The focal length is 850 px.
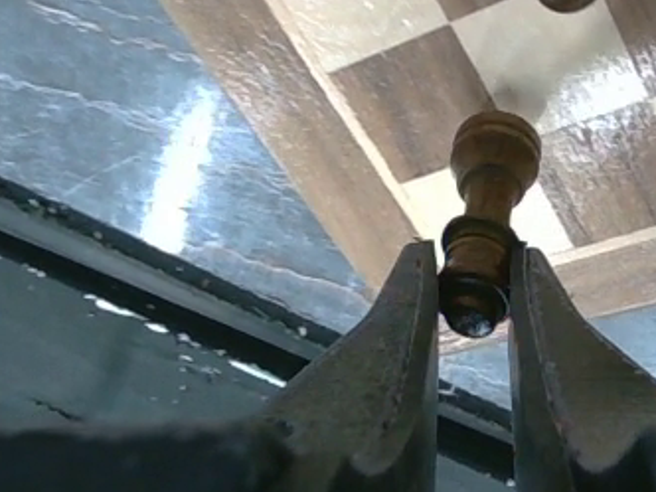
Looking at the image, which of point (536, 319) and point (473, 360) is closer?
point (536, 319)

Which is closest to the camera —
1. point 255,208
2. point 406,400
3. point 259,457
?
point 259,457

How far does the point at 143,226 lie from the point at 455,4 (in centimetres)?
13.6

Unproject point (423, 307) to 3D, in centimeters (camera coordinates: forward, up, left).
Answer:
(11.1, -0.8, -1.3)

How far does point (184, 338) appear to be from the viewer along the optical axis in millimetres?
291

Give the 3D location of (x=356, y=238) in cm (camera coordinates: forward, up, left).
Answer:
(21.0, 0.2, -0.8)

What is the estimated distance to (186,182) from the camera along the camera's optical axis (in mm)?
248

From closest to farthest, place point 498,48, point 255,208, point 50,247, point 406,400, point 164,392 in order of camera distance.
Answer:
1. point 406,400
2. point 498,48
3. point 255,208
4. point 50,247
5. point 164,392

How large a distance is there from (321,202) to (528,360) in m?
0.12

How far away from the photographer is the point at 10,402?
33.5 centimetres

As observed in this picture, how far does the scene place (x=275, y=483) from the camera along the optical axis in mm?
37

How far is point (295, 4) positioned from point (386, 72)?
2.3cm

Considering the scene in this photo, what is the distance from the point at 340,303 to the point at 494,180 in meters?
0.12

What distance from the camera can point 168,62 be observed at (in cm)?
22.3

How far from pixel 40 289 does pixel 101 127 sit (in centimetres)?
7.3

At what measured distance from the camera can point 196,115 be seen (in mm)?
232

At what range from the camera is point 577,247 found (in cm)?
19.0

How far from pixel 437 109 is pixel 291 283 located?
0.10m

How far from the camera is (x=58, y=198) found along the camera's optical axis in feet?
0.88

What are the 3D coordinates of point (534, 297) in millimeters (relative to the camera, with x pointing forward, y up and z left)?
(111, -7, -27)

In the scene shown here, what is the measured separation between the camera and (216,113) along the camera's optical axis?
0.751 feet

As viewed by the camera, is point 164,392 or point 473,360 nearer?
point 473,360
